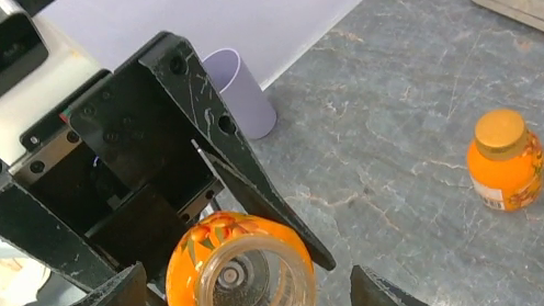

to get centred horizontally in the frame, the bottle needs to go left.
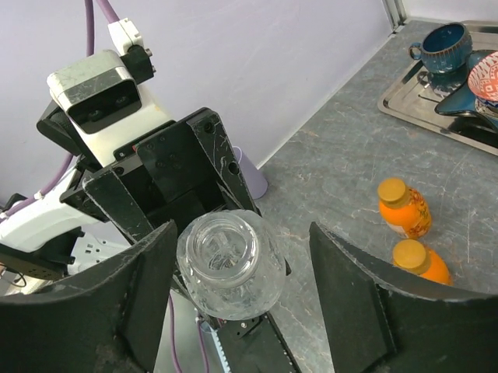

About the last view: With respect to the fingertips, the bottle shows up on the right side of the frame.
